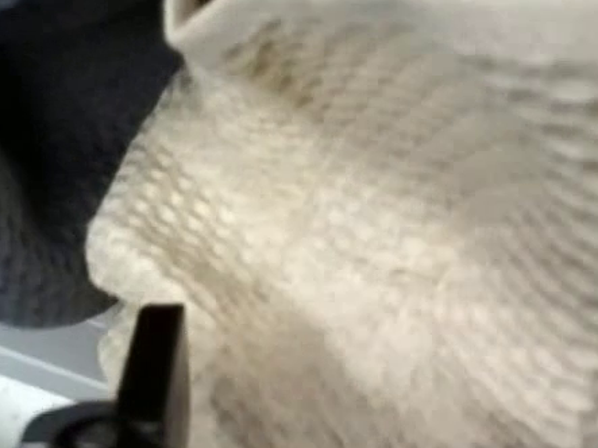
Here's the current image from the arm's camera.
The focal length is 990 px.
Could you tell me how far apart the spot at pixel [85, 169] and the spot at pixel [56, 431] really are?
11.2 cm
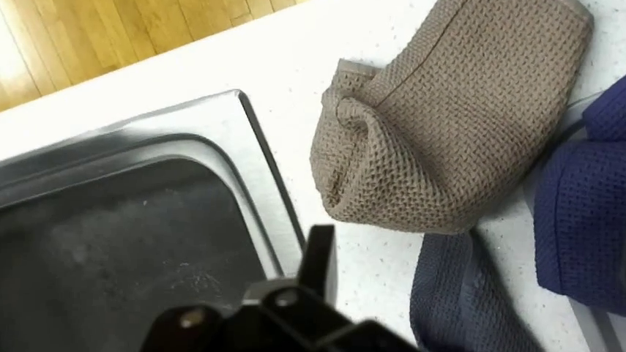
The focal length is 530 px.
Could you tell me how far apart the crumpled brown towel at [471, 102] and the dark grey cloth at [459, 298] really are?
14.9 cm
